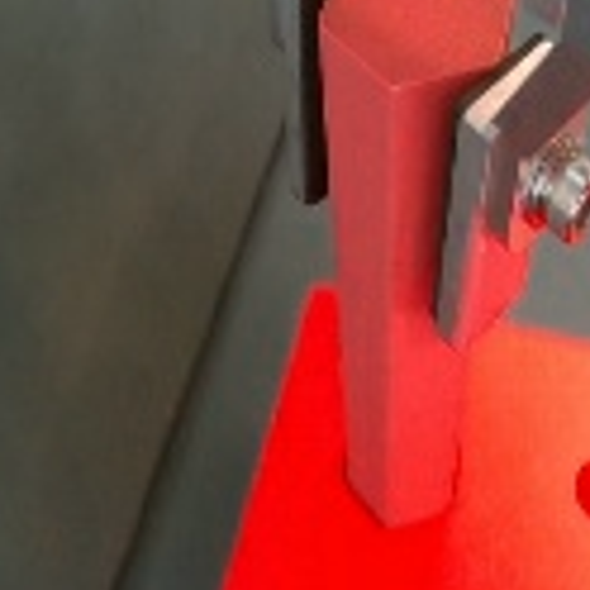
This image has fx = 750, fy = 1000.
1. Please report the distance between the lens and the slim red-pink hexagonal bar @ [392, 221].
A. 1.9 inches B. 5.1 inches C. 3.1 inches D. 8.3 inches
B.
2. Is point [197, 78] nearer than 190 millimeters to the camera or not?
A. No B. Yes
A.
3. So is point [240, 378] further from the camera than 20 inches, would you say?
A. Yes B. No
B.
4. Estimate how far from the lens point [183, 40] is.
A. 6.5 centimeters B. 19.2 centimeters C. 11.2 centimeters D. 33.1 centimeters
D.
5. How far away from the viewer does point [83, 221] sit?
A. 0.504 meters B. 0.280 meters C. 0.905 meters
B.
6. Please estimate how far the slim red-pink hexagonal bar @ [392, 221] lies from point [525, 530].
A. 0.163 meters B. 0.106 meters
B.
